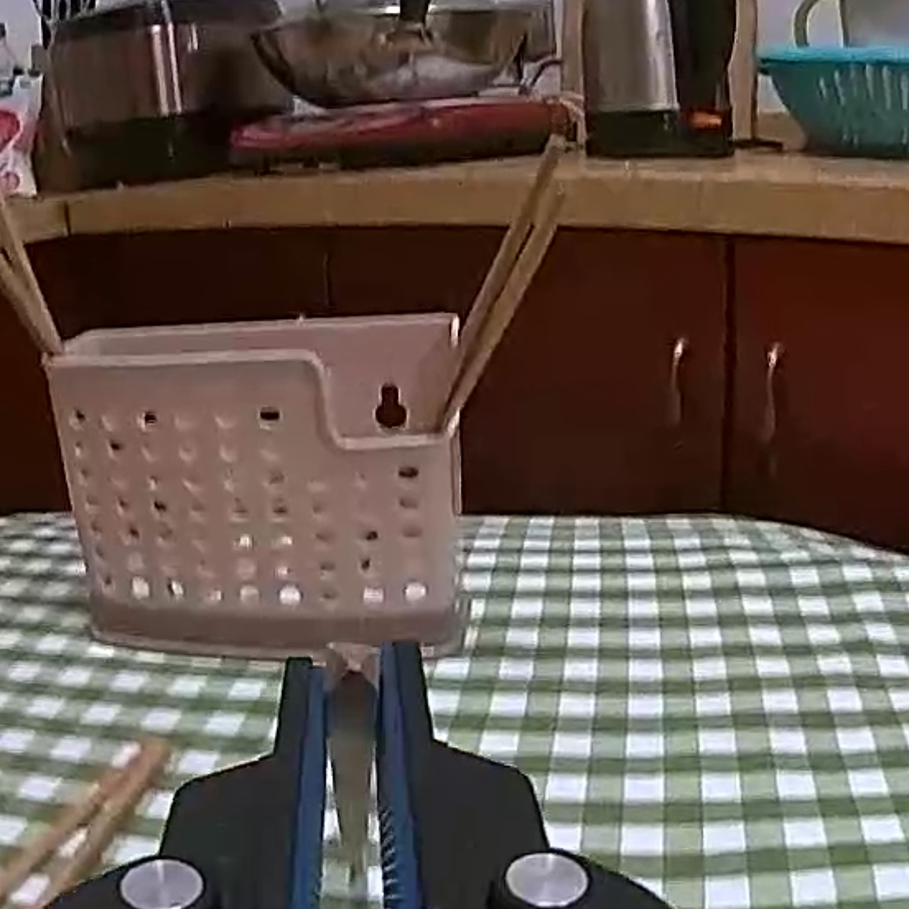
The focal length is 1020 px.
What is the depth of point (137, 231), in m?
1.028
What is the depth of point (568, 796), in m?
0.348
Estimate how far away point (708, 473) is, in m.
0.737
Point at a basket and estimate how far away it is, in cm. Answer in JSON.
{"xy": [252, 488], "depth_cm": 43.9}
